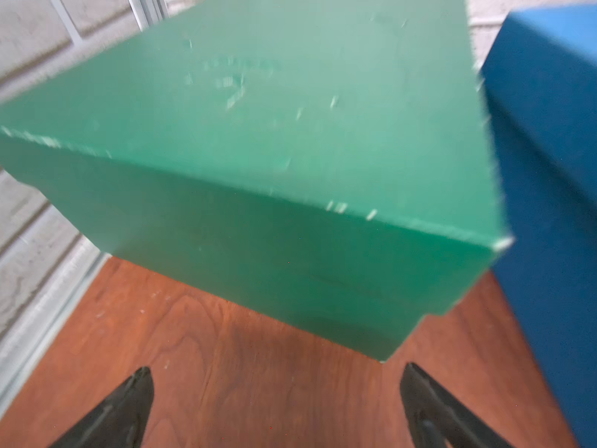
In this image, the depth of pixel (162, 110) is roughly 0.115 metres.
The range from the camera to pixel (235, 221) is 0.100 metres.
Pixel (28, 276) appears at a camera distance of 0.218 metres.
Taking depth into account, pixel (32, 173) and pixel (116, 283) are 0.102 metres apart.
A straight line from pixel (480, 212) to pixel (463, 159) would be 0.022 metres long.
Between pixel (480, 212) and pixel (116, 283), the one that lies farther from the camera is pixel (116, 283).
